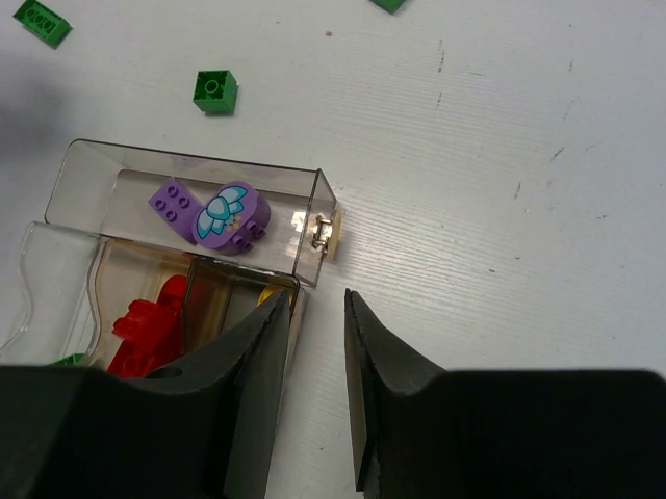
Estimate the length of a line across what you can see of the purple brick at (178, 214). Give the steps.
Actual size ~ 3.3 cm
Edges: (168, 225), (194, 197)
Size in the image = sqrt((194 - 168)**2 + (225 - 197)**2) = 38 px
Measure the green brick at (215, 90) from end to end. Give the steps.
Actual size ~ 3.8 cm
Edges: (215, 71), (215, 112)
Size in the image = 112 - 71 = 41 px
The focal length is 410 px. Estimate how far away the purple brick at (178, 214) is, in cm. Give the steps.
Distance = focal length * actual size / size in the image = 410 * 3.3 / 38 = 35.6 cm
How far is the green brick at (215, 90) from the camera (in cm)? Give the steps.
Distance = focal length * actual size / size in the image = 410 * 3.8 / 41 = 38.0 cm
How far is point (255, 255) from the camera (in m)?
0.356
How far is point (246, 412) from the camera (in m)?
0.079
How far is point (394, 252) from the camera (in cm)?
33.3
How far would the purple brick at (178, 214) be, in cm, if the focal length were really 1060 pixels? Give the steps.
Distance = focal length * actual size / size in the image = 1060 * 3.3 / 38 = 92.1 cm
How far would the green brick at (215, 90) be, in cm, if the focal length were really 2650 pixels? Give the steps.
Distance = focal length * actual size / size in the image = 2650 * 3.8 / 41 = 245.6 cm
